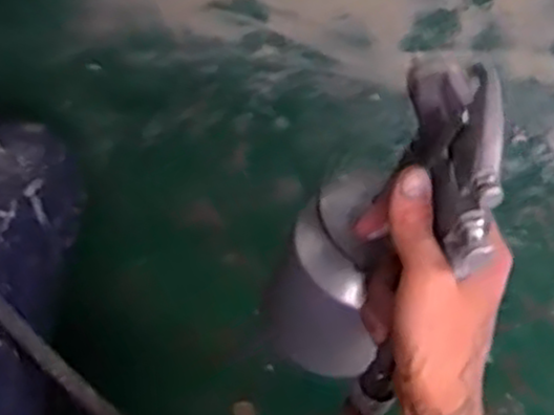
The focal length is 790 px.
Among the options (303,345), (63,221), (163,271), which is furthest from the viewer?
(163,271)

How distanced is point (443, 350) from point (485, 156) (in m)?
0.10

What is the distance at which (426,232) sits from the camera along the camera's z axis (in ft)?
1.30

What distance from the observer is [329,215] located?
1.622 feet

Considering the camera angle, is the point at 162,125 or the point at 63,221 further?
the point at 162,125

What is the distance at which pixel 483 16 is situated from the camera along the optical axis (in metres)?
0.88

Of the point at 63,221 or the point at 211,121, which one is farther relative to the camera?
the point at 211,121

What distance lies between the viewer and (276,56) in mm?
874

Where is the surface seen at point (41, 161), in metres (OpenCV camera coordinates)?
(-0.207, -0.040, 0.715)

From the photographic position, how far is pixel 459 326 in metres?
0.39

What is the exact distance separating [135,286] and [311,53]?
0.31 meters

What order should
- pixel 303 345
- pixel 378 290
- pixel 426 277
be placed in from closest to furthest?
pixel 426 277, pixel 378 290, pixel 303 345

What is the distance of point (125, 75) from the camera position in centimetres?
87.5

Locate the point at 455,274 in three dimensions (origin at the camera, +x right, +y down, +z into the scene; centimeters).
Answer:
(9.0, 3.3, 39.2)

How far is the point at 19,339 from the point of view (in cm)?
57.0

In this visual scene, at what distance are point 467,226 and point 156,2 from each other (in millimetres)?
602

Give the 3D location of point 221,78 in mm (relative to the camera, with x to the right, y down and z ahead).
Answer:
(-59, -139, 867)

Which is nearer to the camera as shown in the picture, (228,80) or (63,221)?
(63,221)

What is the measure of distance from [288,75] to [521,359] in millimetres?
384

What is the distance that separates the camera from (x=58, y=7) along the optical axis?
2.906 feet

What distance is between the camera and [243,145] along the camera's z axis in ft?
2.79

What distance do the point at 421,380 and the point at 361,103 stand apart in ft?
1.66

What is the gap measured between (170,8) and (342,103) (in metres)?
0.22
